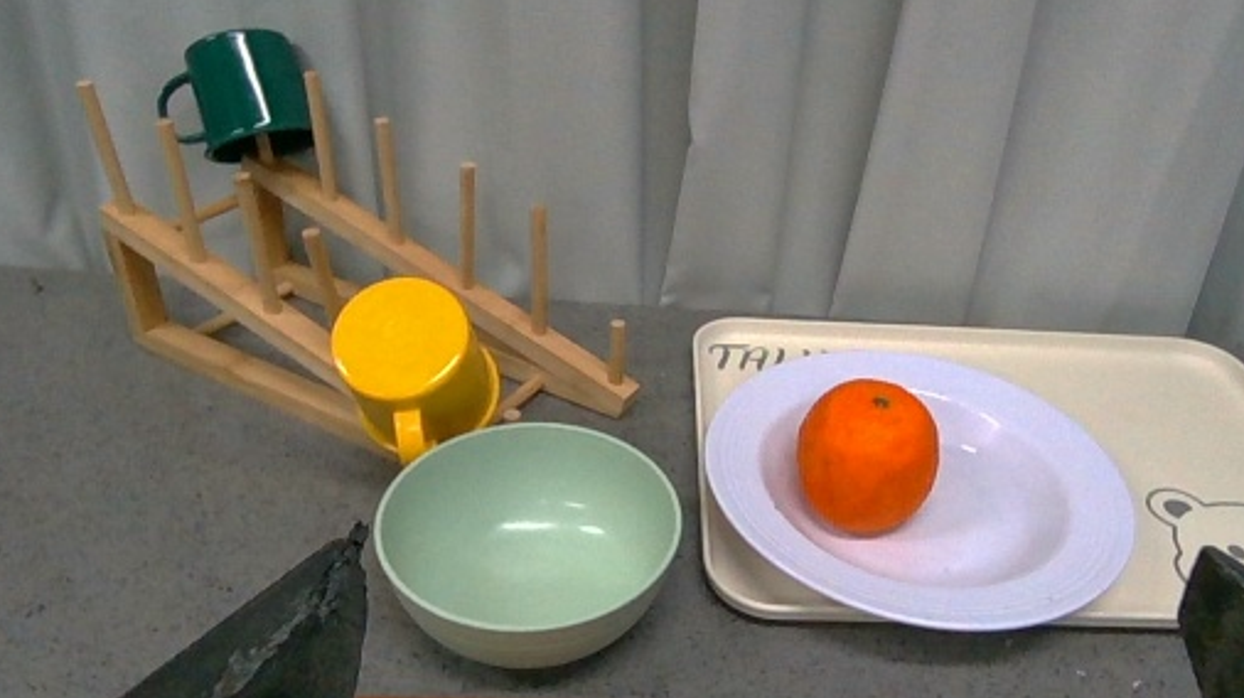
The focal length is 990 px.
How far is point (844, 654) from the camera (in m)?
0.46
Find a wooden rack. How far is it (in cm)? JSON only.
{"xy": [148, 247], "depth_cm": 57.5}
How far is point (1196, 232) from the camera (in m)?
0.69
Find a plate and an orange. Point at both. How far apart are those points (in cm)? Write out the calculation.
Plate: pixel (1016, 541), depth ≈ 53.2 cm
Orange: pixel (864, 438), depth ≈ 48.9 cm
Difference in the image plane ≈ 10.8 cm
Depth difference = 53.2 − 48.9 = 4.3 cm
Total distance = √(difference in the image plane² + depth difference²) = √(10.8² + 4.3²) = 11.6 cm
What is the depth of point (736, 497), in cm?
50.4
